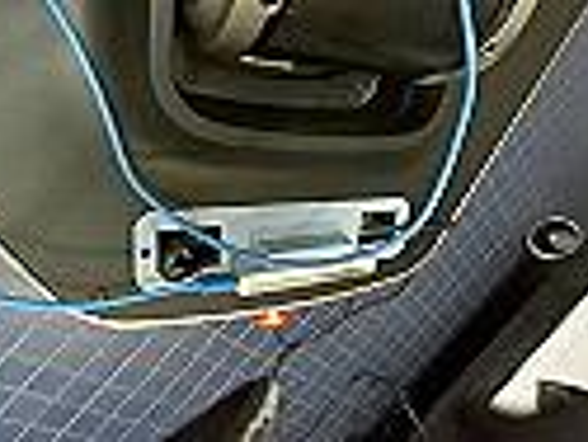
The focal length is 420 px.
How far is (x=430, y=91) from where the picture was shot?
1.020ft

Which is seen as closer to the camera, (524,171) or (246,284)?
(246,284)

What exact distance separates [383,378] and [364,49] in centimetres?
98.9

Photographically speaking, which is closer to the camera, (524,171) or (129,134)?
(129,134)

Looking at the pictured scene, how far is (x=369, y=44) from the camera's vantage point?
0.694 ft

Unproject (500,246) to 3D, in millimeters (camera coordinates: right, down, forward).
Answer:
(557, 69, 1093)

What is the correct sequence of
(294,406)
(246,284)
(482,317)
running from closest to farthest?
(246,284)
(294,406)
(482,317)

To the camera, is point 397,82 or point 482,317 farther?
point 482,317

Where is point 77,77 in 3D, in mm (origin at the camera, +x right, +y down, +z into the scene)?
(-106, -70, 216)

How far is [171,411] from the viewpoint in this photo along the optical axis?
2.478ft

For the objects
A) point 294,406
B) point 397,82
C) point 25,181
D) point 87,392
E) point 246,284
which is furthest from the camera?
point 294,406

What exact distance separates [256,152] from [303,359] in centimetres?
70.0

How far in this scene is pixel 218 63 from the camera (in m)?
0.285

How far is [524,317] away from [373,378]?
0.394m

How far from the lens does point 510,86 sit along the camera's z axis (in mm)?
372

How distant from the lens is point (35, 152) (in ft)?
0.718

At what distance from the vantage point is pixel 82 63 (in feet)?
0.691

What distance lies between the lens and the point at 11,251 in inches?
8.89

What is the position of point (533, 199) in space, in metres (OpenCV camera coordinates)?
(0.641, -0.057, 1.082)

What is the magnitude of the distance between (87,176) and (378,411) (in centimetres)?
108.5

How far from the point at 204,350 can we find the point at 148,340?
4.08 inches

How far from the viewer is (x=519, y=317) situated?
969mm

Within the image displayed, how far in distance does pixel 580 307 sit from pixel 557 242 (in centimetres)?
21.7
